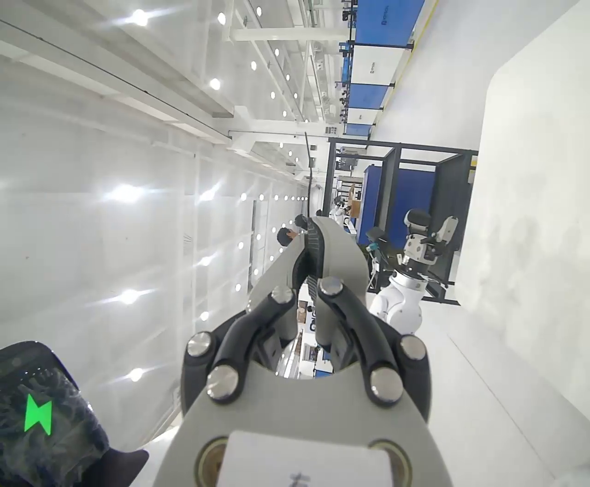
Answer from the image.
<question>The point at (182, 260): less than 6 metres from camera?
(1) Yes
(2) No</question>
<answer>(1) Yes</answer>
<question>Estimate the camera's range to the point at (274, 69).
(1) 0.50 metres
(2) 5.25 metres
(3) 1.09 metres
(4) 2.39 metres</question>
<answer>(2) 5.25 metres</answer>
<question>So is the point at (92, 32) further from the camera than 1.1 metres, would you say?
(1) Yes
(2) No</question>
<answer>(1) Yes</answer>
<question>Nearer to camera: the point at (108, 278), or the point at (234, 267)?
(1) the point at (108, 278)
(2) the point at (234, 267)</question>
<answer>(1) the point at (108, 278)</answer>
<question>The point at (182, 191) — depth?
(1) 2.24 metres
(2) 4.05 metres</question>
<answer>(2) 4.05 metres</answer>
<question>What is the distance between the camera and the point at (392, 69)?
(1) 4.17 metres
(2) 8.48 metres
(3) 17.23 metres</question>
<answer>(1) 4.17 metres</answer>
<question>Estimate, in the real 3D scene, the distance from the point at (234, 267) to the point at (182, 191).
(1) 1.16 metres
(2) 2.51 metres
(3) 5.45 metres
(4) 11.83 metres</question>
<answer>(2) 2.51 metres</answer>
